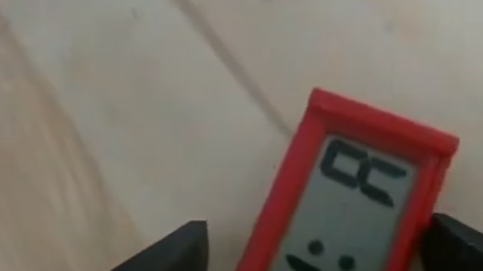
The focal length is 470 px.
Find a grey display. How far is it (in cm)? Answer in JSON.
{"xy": [340, 245], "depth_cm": 10.1}
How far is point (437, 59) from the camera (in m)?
0.12
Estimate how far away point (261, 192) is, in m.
0.12
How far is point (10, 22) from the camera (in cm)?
14.0
